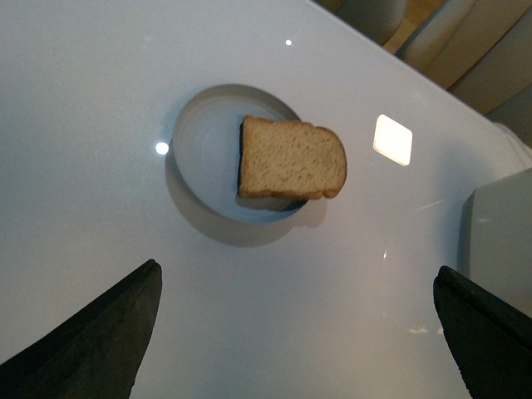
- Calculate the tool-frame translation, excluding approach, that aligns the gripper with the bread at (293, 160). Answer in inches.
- Right 1.0 inches, down 3.6 inches
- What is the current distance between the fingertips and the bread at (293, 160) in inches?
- About 12.9 inches
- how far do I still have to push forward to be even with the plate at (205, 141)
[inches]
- About 12.7 inches
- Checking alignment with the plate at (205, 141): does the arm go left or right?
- Left
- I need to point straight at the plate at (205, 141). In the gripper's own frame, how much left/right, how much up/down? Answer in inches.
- Left 3.3 inches, down 2.8 inches
